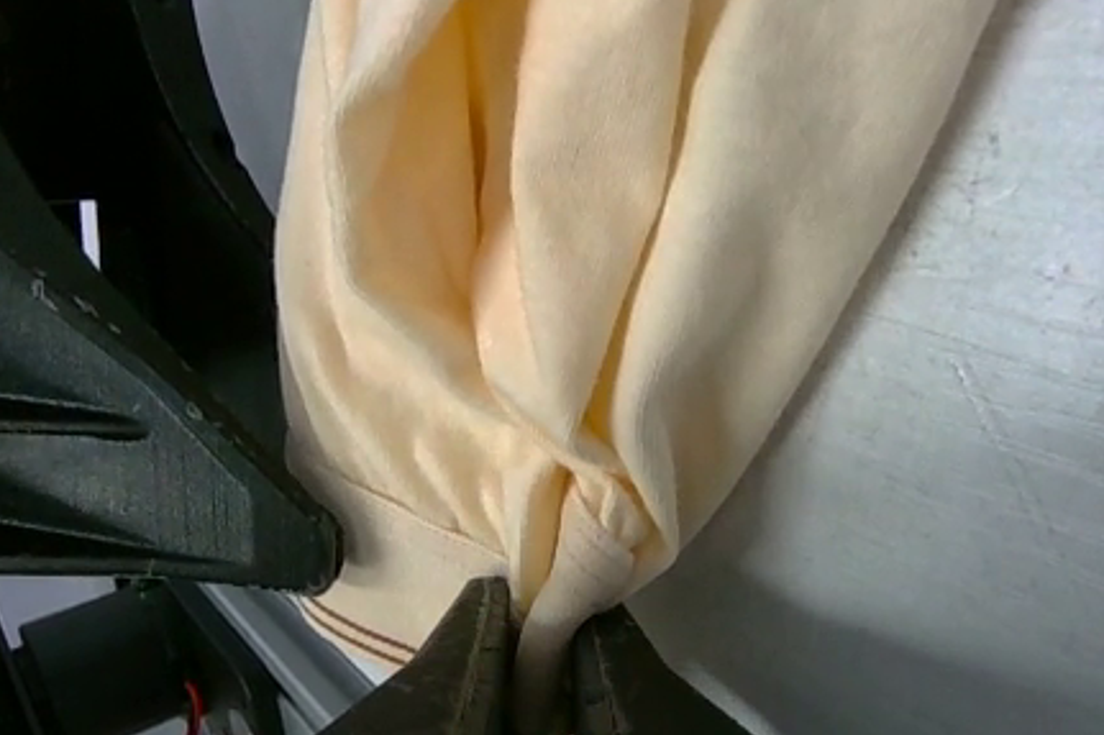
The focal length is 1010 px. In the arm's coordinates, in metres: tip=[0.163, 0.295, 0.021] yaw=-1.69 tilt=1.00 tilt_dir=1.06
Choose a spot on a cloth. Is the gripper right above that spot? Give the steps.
Cloth: pixel (621, 103)
Going straight down, the gripper lands at: (613, 549)
Offset right in the picture ≈ 0.016 m
Offset up in the picture ≈ 0.071 m
Picture right, in the arm's axes = (cos(yaw), sin(yaw)) = (cos(-1.69), sin(-1.69)) = (-0.119, -0.993)
Picture up, in the arm's axes = (-sin(yaw), cos(yaw)) = (0.993, -0.119)
Move = offset right × picture right + offset up × picture up = 0.016 × (-0.119, -0.993) + 0.071 × (0.993, -0.119) = (0.069, -0.024) m
Target = tip + move = (0.163, 0.295) + (0.069, -0.024) = (0.232, 0.271) m
Length of the move = √(0.069² + (-0.024)²) = 0.073 m
Lined up (within 0.02 m)? 0.073 ≥ 0.02, so no
